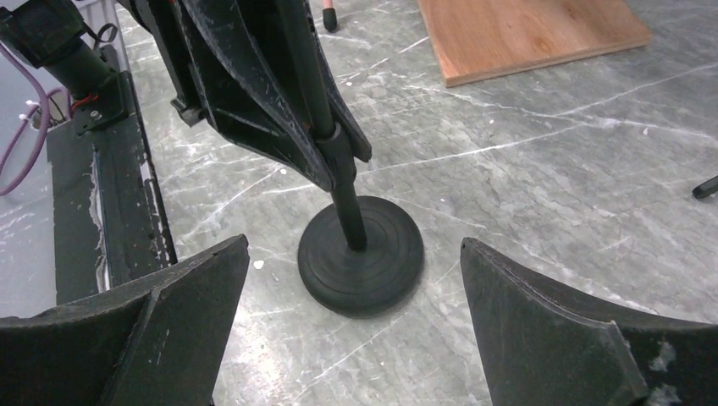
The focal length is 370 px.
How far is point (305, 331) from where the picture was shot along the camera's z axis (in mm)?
303

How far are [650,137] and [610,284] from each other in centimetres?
15.8

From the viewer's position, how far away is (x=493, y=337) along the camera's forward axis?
0.360 feet

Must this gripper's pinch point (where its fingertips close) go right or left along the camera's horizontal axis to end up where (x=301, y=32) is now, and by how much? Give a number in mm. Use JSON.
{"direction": "left", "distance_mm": 20}

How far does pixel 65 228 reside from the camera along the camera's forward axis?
40.8cm

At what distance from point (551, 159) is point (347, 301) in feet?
0.757

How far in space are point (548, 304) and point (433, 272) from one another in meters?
0.234

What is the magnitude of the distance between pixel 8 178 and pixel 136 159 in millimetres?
187

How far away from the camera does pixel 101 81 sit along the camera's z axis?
1.728 ft

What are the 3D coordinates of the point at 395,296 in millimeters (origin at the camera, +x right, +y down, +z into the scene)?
(24, 76, 294)

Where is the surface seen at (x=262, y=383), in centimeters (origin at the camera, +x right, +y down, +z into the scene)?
(-8.2, 14.4, 28.8)

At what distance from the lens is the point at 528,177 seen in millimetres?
341

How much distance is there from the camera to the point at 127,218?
15.88 inches

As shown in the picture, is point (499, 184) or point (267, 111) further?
point (499, 184)

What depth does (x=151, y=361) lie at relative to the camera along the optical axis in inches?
3.28

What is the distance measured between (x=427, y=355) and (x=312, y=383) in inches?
3.58

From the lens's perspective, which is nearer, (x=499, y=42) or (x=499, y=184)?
(x=499, y=184)

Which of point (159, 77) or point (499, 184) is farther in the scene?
point (159, 77)

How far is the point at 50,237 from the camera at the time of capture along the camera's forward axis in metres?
0.407

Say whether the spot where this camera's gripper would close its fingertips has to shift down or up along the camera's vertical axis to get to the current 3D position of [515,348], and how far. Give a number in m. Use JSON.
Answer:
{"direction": "down", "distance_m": 0.019}

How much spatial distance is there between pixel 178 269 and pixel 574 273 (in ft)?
0.944

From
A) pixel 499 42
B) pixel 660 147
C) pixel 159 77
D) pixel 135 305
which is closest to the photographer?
pixel 135 305

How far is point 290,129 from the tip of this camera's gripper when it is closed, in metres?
0.073

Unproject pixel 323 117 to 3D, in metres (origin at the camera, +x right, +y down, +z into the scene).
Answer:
(-0.021, -0.042, 0.183)

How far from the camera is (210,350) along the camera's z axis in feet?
0.376

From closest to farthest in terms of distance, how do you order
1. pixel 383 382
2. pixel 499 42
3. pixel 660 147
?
pixel 383 382, pixel 660 147, pixel 499 42

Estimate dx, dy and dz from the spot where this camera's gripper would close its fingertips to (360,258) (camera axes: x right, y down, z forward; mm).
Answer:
(1, 29, 161)
